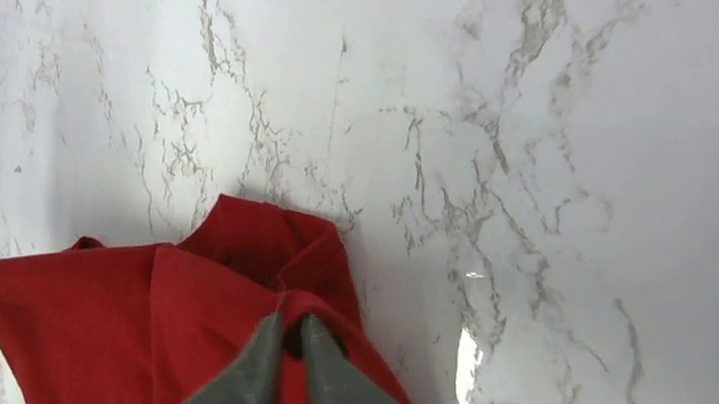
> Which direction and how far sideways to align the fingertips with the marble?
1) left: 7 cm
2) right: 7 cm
2)
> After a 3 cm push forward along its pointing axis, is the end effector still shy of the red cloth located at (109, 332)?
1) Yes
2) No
1)
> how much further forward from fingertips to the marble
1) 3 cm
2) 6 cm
2)
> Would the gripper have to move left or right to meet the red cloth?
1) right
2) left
2)
